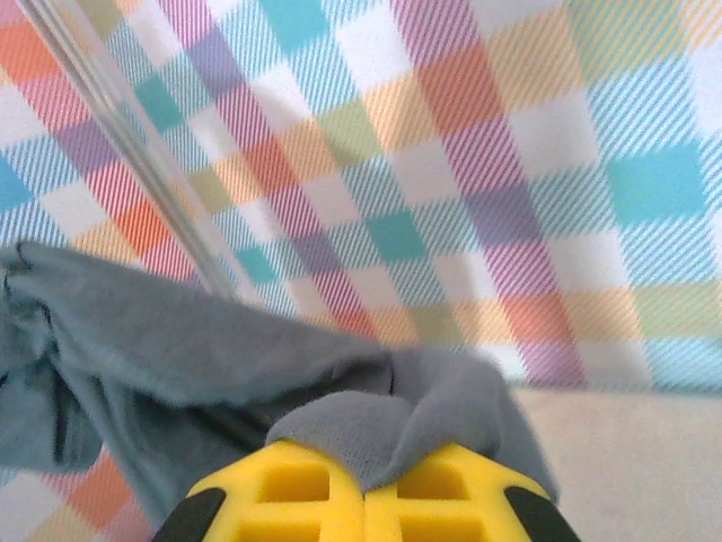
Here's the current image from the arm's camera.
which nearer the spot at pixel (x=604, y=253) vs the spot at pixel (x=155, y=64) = spot at pixel (x=604, y=253)
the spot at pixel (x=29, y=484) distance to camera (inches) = 27.1
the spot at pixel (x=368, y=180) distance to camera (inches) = 26.4
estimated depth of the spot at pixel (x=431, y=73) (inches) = 21.2
